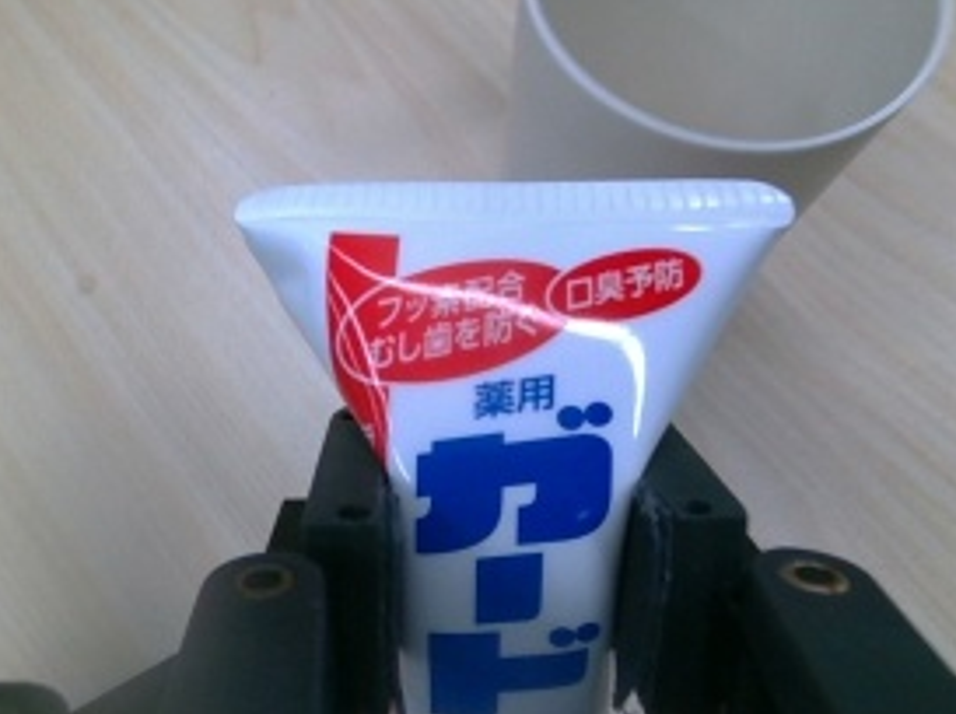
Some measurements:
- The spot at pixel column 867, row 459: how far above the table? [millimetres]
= 0
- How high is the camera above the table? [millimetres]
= 201
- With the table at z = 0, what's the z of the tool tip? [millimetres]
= 92
